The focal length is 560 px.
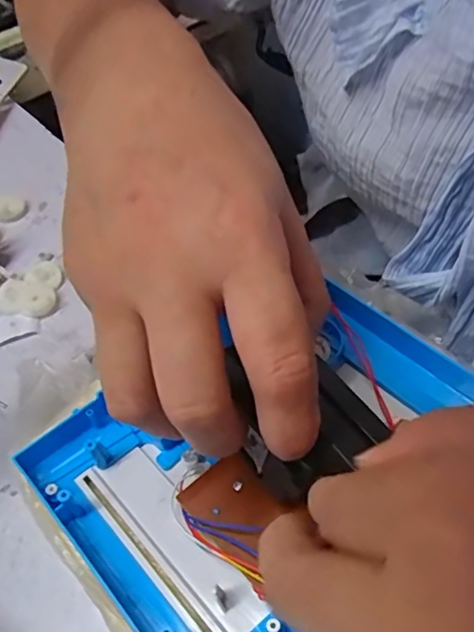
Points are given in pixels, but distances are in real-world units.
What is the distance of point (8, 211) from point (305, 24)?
0.245 metres

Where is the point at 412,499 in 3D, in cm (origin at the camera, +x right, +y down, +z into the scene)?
(3.5, 3.7, 10.7)

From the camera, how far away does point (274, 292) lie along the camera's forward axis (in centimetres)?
15.9

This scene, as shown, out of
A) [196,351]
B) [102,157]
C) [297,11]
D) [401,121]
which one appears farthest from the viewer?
[297,11]

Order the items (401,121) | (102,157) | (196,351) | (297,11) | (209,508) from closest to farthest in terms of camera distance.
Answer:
(196,351) < (102,157) < (209,508) < (401,121) < (297,11)

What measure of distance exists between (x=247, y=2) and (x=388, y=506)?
0.939 ft

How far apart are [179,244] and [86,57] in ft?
0.303

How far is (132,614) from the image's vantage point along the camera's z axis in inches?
7.37

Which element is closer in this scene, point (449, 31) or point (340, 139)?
point (449, 31)

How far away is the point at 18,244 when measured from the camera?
0.393 meters

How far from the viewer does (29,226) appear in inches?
15.96

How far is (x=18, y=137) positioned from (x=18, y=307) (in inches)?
7.92

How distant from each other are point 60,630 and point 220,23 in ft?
1.053

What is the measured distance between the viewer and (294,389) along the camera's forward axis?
6.13 inches

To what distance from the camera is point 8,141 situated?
1.570 feet

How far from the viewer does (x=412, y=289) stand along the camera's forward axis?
0.784 feet

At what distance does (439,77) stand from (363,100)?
4.3cm

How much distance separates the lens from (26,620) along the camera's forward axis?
220mm

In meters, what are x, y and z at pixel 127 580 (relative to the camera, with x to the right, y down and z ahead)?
(-0.041, 0.099, 0.197)

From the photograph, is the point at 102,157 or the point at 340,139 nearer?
the point at 102,157

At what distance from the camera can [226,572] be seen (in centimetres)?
19.5

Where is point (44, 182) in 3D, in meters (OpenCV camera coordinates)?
(-0.141, -0.094, 0.430)

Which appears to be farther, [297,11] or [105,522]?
[297,11]
